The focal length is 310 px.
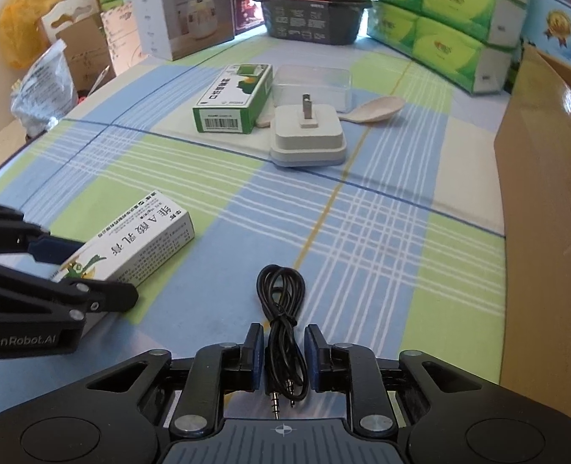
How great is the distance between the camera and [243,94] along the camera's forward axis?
314 mm

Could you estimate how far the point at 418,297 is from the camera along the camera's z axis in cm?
19.7

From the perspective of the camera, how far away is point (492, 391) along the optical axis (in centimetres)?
6.0

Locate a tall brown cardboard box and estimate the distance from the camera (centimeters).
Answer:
(558, 259), 12.9 centimeters

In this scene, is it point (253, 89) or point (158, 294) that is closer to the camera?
point (158, 294)

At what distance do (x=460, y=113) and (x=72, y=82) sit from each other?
123.0 cm

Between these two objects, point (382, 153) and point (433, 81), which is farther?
point (433, 81)

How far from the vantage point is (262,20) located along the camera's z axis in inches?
22.98

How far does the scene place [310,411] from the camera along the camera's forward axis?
14.2cm

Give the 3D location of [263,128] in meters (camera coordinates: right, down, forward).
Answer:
(-0.023, -0.108, 0.323)

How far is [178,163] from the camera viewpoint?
0.29m

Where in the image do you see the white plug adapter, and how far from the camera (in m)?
(308, 136), 0.263 m

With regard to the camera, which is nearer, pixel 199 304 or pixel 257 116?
pixel 199 304

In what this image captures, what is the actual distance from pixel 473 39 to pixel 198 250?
0.46 meters

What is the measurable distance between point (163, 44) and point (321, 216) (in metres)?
0.46

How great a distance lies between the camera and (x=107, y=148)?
32.1 centimetres

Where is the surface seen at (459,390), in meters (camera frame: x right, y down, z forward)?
(0.047, 0.041, 0.068)

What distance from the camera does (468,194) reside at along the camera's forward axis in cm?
26.0

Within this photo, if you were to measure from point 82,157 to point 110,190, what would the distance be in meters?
0.09
